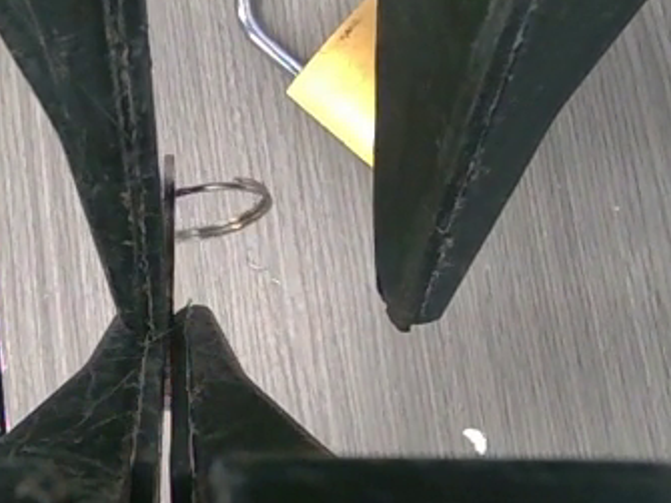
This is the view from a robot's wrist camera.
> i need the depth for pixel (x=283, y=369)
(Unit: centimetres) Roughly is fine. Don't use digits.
Thirty-four centimetres.
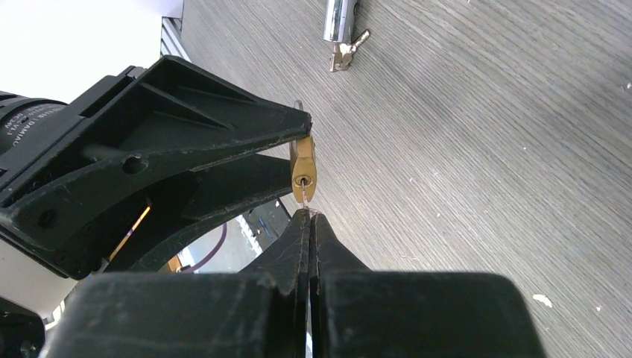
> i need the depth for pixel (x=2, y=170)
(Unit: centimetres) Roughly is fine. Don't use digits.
Twelve centimetres.
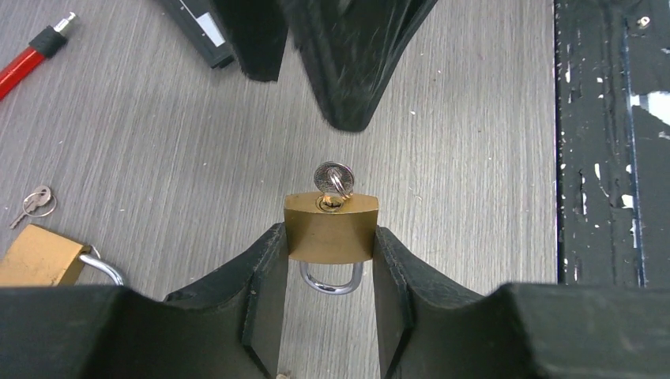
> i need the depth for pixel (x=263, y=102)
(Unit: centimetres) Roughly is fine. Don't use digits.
Thirty-one centimetres.
